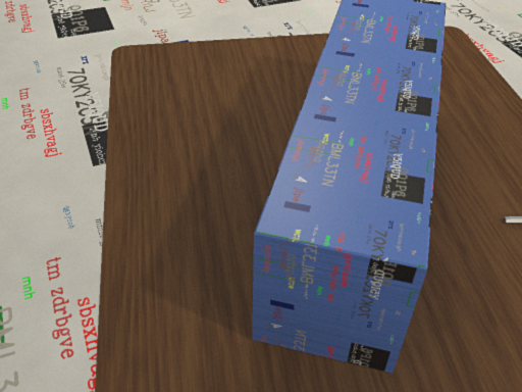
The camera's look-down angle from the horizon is 43°.
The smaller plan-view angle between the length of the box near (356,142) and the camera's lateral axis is 75°.
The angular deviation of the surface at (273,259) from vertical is 0°.
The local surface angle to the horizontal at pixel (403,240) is 0°.
